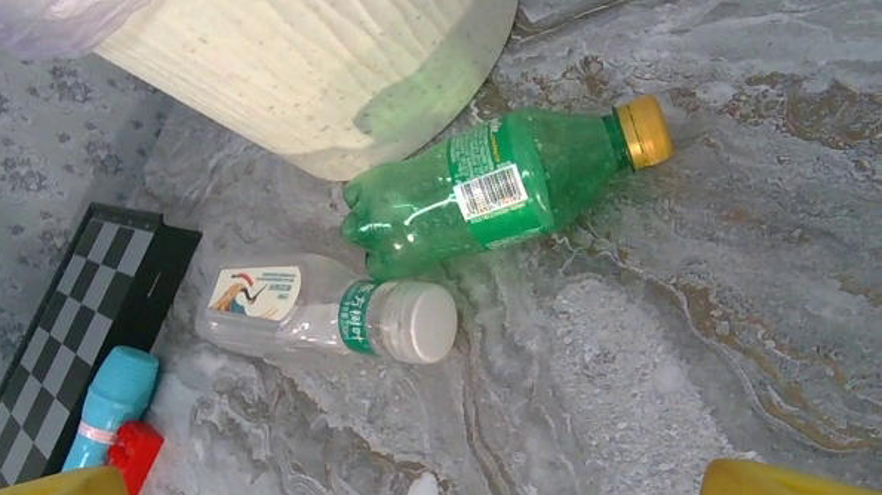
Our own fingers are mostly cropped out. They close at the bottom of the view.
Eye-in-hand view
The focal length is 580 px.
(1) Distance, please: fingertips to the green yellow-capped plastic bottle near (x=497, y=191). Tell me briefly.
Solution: Distance is 7.3in.
